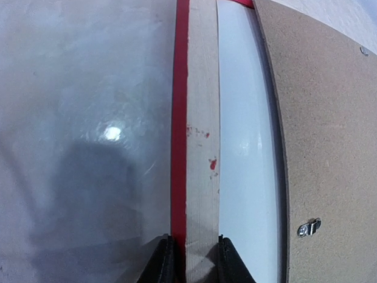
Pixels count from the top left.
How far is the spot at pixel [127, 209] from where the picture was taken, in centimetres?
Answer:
9 centimetres
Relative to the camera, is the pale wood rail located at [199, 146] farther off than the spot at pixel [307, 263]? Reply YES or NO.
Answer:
NO
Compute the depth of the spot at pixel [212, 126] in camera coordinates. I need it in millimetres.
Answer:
95 millimetres
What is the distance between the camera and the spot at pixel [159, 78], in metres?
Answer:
0.10 metres
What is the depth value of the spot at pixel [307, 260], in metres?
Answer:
0.13 metres
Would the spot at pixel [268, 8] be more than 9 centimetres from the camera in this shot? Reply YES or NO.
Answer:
YES
